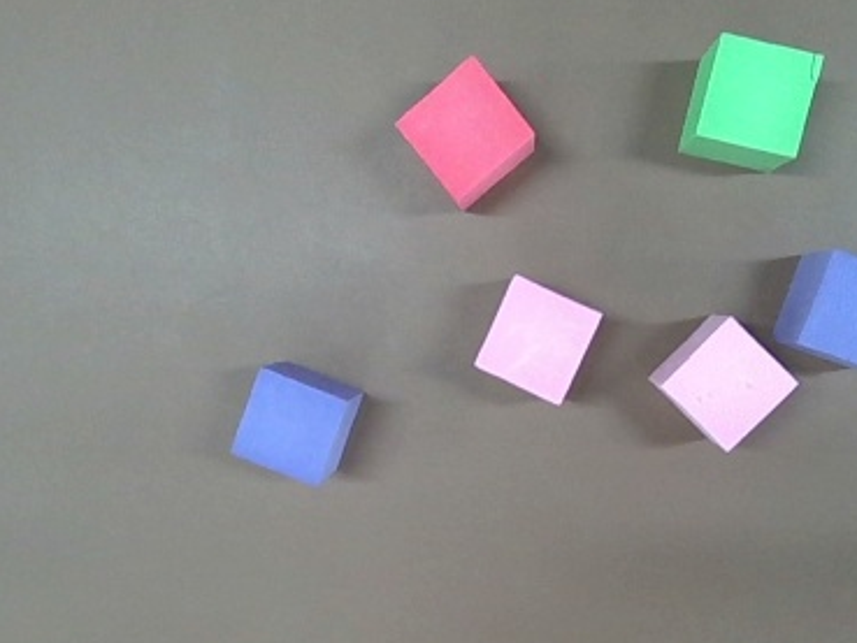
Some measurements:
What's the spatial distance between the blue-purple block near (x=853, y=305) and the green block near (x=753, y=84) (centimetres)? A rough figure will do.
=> About 14 cm
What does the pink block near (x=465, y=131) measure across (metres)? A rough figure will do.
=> About 0.06 m
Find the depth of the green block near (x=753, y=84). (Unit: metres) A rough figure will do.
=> About 0.53 m
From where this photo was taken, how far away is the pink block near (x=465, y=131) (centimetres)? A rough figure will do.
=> About 54 cm
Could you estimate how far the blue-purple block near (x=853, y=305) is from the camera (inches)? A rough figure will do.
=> About 21 in
